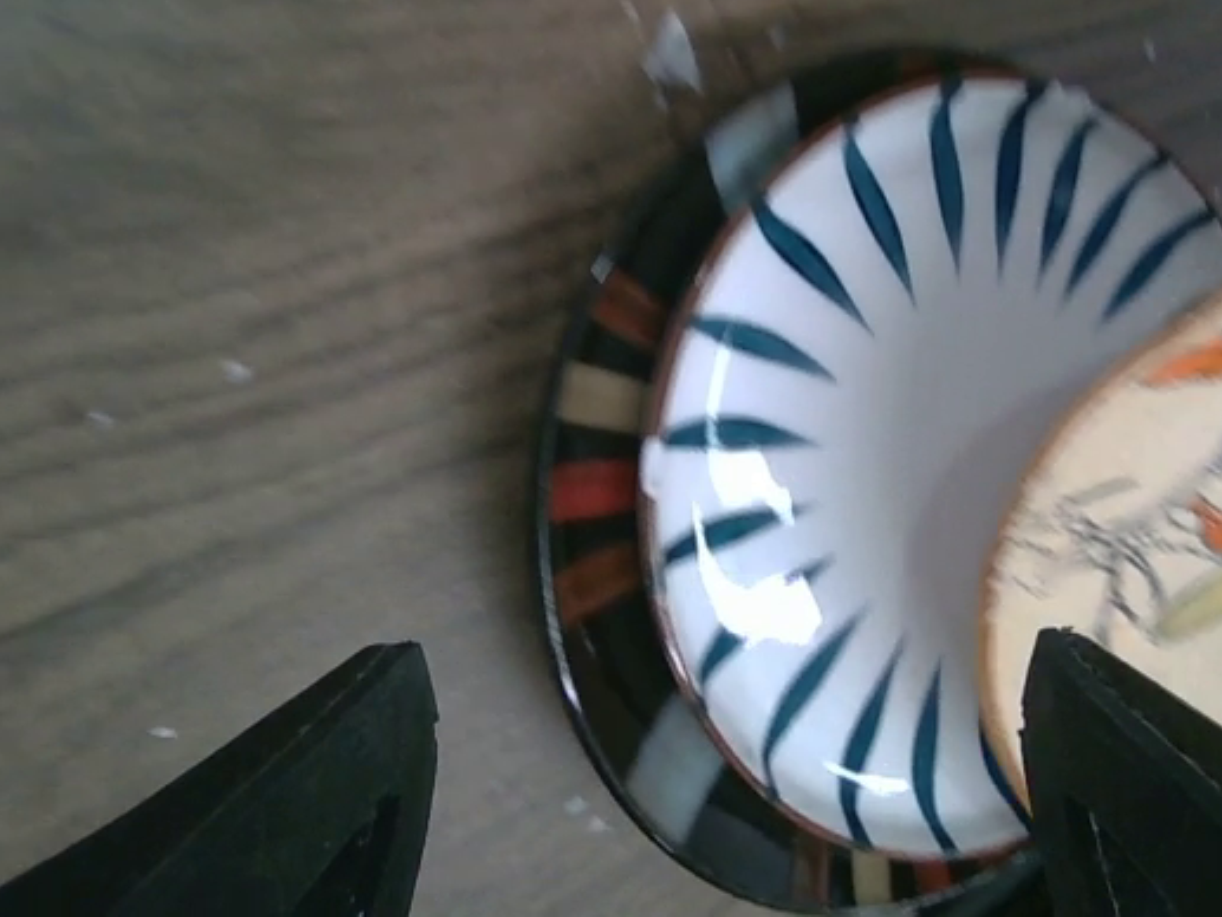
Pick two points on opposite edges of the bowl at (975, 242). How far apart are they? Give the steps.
Real size ≈ 19.0 cm
Edge pixels: (765, 793), (1036, 82)
Apparent size = √((1036 − 765)² + (793 − 82)²) = 761 px
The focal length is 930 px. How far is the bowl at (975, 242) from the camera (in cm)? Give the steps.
Depth = focal length × real size / apparent size = 930 × 19.0 / 761 = 23.2 cm
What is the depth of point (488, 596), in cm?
21.2
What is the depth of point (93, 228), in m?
0.174
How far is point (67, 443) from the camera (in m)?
0.173
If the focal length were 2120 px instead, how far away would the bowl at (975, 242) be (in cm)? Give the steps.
Depth = focal length × real size / apparent size = 2120 × 19.0 / 761 = 52.9 cm
